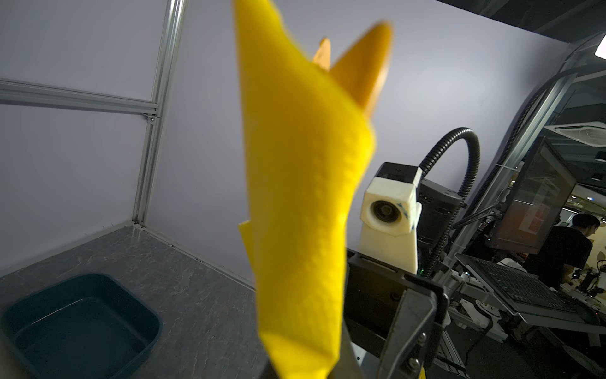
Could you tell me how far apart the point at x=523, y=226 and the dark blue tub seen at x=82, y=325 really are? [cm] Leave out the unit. 101.0
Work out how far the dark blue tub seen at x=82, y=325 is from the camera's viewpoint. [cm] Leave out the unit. 44.9
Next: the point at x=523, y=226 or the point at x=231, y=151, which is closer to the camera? point at x=523, y=226
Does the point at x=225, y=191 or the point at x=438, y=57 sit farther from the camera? point at x=225, y=191
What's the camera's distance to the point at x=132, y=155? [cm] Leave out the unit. 70.8
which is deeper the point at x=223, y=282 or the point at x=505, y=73 point at x=223, y=282
